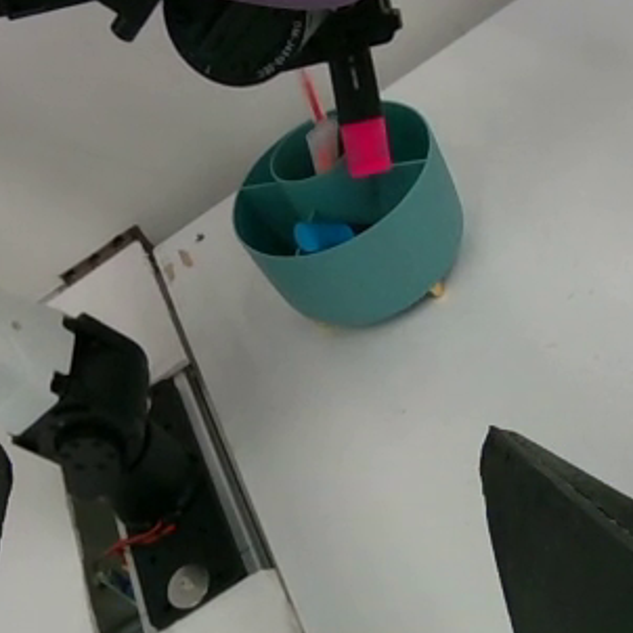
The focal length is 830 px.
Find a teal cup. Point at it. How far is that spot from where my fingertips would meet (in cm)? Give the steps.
Where the fingertips would meet: at (243, 454), depth ≈ 14.9 cm
Teal cup: at (405, 216), depth ≈ 50.8 cm
Ahead = object depth − fingertip depth = 50.8 − 14.9 = 35.9 cm
Right of the fingertips ≈ 8.7 cm
Down from the fingertips ≈ -9.9 cm
Straight-line distance = √(ahead² + right² + down²) = √(35.9² + 8.7² + (-9.9)²) = 38.2 cm
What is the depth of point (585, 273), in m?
0.527
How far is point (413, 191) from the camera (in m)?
0.505
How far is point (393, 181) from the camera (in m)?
0.541
